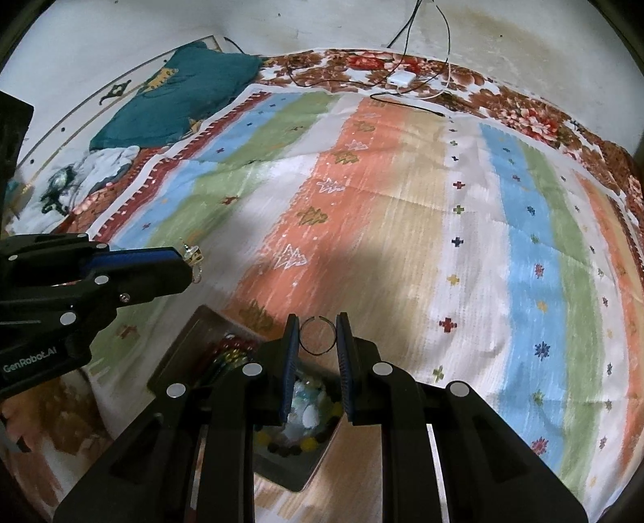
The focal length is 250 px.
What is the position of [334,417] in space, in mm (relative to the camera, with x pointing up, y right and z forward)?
(-133, 10, 183)

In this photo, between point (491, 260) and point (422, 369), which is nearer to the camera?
point (422, 369)

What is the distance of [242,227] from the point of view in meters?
0.323

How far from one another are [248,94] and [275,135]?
350 mm

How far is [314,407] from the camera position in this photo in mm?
192

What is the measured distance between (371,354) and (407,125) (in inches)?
20.75

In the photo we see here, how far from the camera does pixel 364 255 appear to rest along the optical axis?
0.288 metres

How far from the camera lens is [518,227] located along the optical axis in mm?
287

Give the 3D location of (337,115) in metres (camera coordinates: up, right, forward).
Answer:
(0.332, 0.035, 0.499)

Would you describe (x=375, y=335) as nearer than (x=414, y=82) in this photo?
Yes

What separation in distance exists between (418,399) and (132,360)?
0.292 meters

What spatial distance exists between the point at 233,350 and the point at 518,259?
0.361 meters

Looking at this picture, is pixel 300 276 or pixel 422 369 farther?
pixel 300 276

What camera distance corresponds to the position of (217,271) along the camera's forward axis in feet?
0.929

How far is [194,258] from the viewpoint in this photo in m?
0.124

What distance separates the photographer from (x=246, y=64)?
68.0cm

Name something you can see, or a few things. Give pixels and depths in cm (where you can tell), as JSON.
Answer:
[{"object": "dark tray", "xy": [188, 343], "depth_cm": 18.3}, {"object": "thin ring", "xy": [318, 337]}, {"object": "striped bed cover", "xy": [404, 225], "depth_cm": 31.1}]

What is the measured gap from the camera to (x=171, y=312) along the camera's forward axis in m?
0.246
